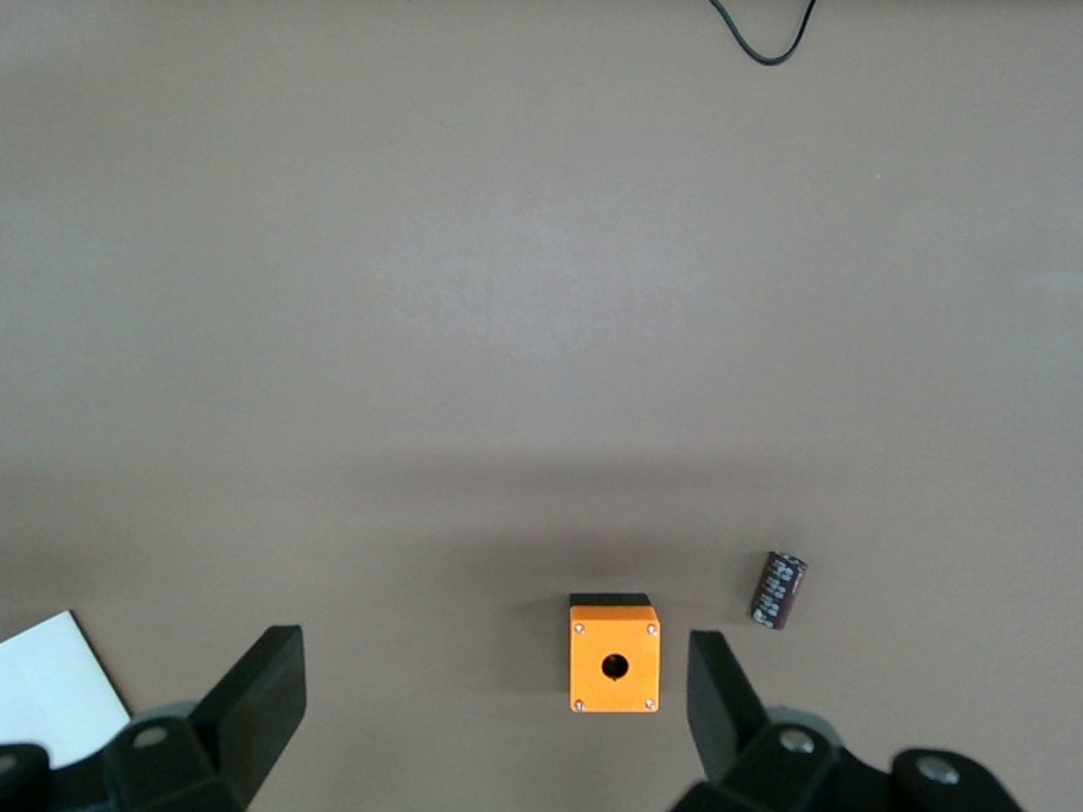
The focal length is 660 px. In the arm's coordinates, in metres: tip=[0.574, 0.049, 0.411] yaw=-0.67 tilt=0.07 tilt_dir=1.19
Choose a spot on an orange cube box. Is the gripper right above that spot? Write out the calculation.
Orange cube box: pixel (613, 657)
Going straight down, the gripper lands at: (538, 452)
Gap right in the image ≈ 0.060 m
Gap up in the image ≈ -0.166 m
Image right, in the arm's axes = (cos(yaw), sin(yaw)) = (cos(-0.67), sin(-0.67)) = (0.784, -0.621)
Image up, in the arm's axes = (-sin(yaw), cos(yaw)) = (0.621, 0.784)
Move = gap right × image right + gap up × image up = 0.060 × (0.784, -0.621) + (-0.166) × (0.621, 0.784) = (-0.056, -0.167) m
Goal = tip + move = (0.574, 0.049) + (-0.056, -0.167) = (0.518, -0.118) m
Distance to move = √((-0.056)² + (-0.167)²) = 0.176 m
Lined up (within 0.02 m)? 0.176 ≥ 0.02, so no
